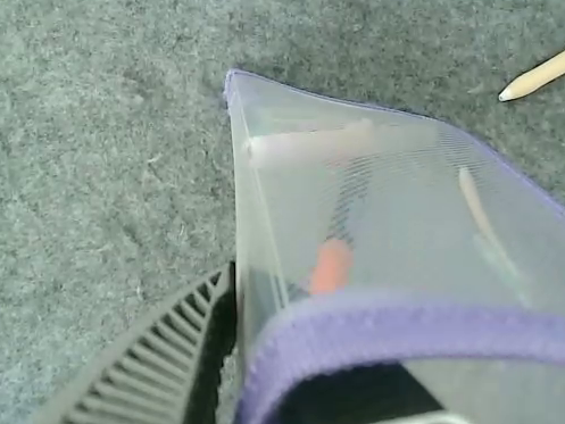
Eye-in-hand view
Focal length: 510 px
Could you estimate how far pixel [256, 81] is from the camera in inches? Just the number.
10.8
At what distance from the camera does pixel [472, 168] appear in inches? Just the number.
10.4
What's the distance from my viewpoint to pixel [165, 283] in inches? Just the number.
10.8
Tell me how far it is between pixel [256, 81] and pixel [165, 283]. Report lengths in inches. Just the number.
4.7
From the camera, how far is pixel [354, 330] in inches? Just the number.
4.0
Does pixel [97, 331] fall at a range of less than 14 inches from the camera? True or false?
True.
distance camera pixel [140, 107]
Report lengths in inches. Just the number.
10.6
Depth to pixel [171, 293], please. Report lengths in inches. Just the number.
10.8
